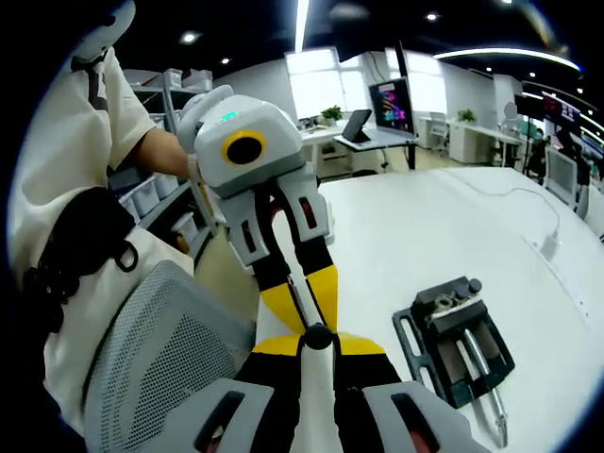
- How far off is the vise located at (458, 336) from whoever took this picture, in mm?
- That's 167 millimeters.
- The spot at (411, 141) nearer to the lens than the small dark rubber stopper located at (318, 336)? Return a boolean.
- false
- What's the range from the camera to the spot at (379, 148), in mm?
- Roughly 629 millimeters.
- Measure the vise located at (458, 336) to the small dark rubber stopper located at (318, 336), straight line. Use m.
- 0.179 meters or so.
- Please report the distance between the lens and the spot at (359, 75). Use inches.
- Estimated at 123.7 inches.
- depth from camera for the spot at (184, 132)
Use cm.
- Depth: 10.0 centimeters.
